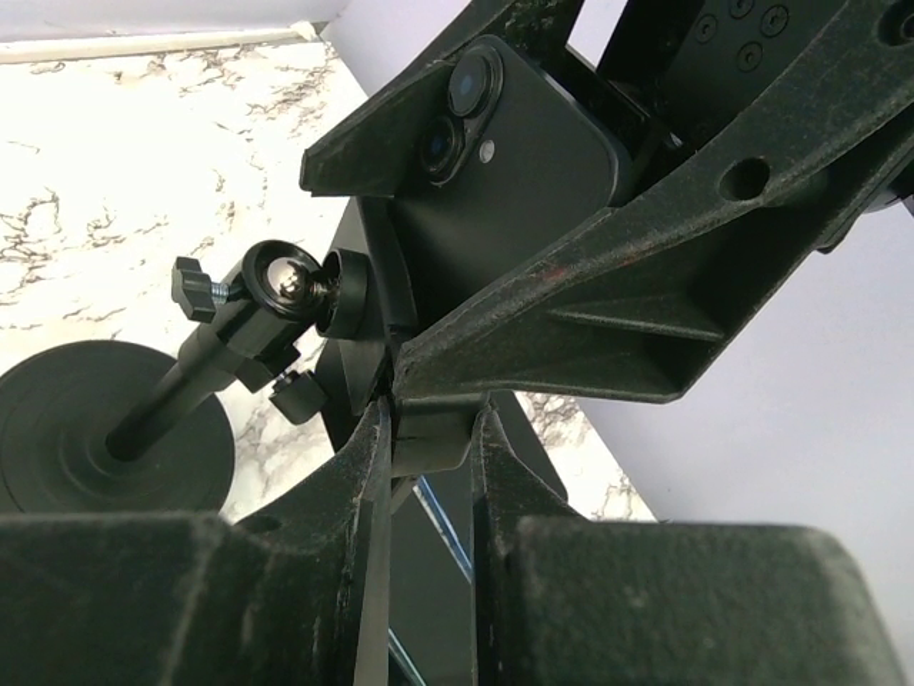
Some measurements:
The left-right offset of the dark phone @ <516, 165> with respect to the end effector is 2 centimeters to the right.
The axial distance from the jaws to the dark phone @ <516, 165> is 4 centimeters.
